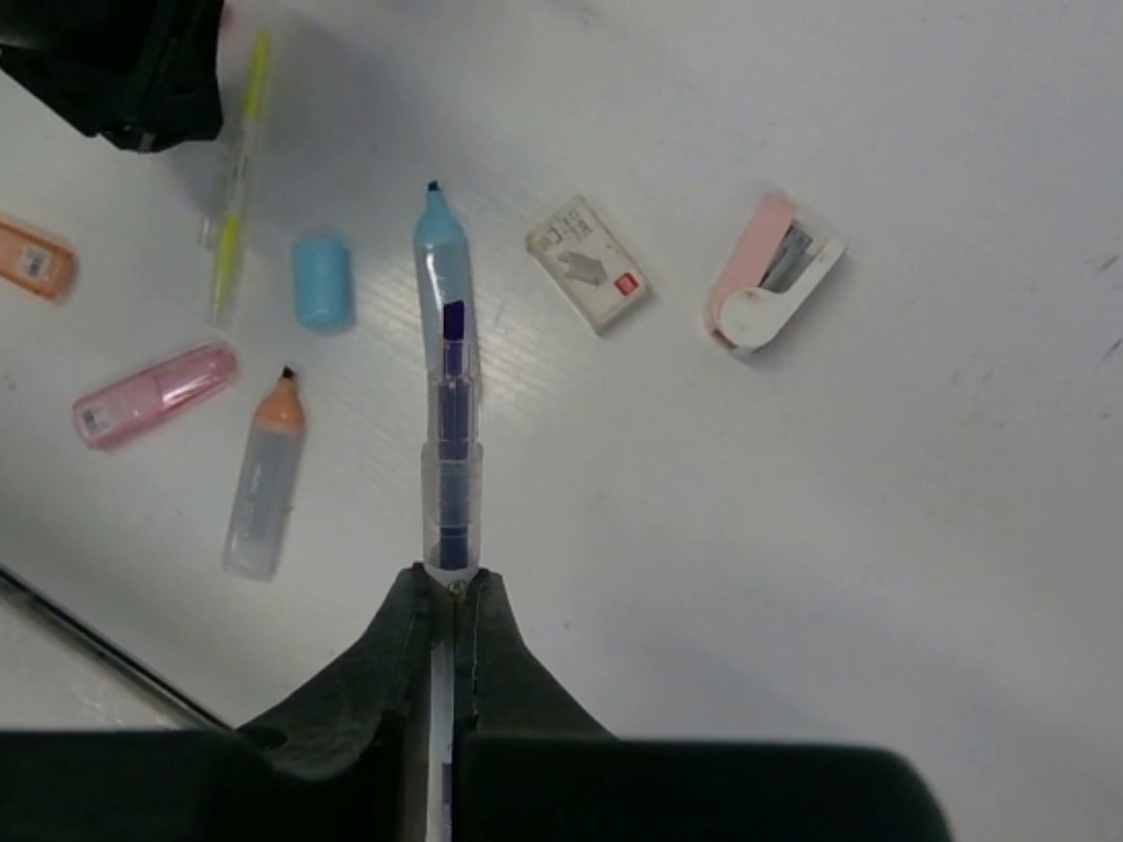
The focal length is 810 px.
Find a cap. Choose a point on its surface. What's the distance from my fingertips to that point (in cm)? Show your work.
Where the fingertips would meet: pixel (452, 591), depth ≈ 14.9 cm
Cap: pixel (323, 257), depth ≈ 37.5 cm
Ahead = object depth - fingertip depth = 37.5 - 14.9 = 22.6 cm
Right of the fingertips ≈ -6.9 cm
Down from the fingertips ≈ -12.6 cm
Straight-line distance = √(ahead² + right² + down²) = √(22.6² + (-6.9)² + (-12.6)²) = 26.8 cm
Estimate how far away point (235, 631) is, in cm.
40.2
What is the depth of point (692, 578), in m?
0.371
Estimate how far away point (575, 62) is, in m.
0.371
